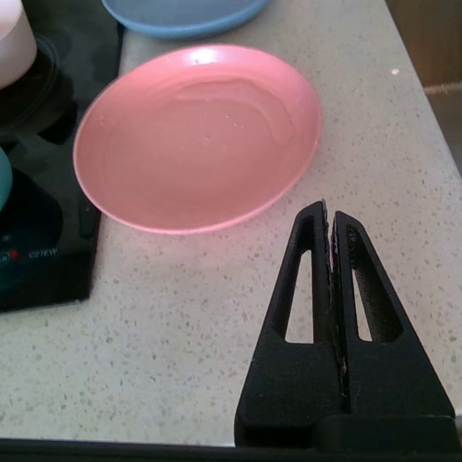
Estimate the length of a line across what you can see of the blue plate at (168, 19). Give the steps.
Real size ≈ 13.8 cm
Opposite edges: (116, 19), (249, 19)
Size in the image = 249 - 116 = 133 px
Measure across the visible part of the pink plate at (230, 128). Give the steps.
Real size ≈ 19.9 cm
Opposite edges: (78, 179), (317, 100)
Size in the image = sqrt((317 - 78)^2 + (179 - 100)^2) = 252 px
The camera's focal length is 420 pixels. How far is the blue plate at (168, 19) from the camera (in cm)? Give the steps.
Depth = focal length * real size / size in the image = 420 * 13.8 / 133 = 43.6 cm
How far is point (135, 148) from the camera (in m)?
0.364
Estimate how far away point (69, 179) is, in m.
0.355
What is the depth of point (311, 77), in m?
0.389
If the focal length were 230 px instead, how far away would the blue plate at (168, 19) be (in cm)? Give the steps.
Depth = focal length * real size / size in the image = 230 * 13.8 / 133 = 23.9 cm
